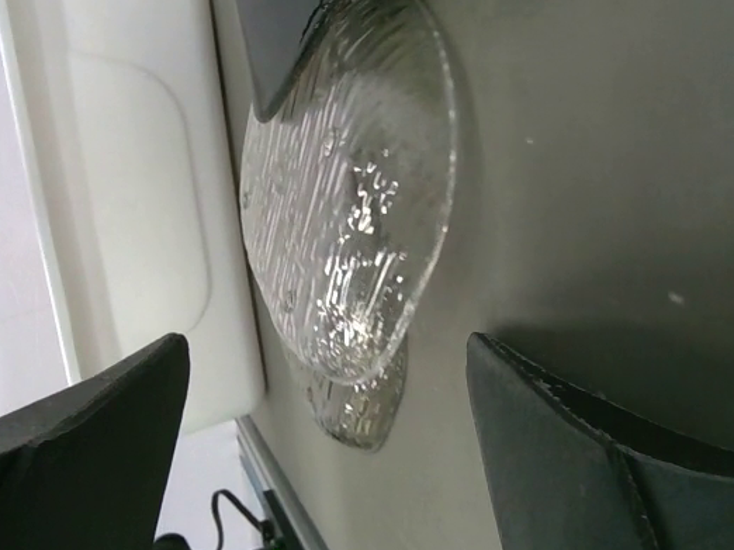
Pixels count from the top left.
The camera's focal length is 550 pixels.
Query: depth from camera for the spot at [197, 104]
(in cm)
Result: Somewhere near 40.9 cm.
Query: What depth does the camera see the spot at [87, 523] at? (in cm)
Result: That's 8.5 cm.
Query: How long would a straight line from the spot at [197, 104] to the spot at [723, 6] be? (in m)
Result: Around 0.385 m.
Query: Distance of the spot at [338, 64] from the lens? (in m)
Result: 0.169 m, roughly.
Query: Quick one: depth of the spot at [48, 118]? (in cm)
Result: Around 35.7 cm.
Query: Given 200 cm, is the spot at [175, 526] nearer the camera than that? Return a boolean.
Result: true
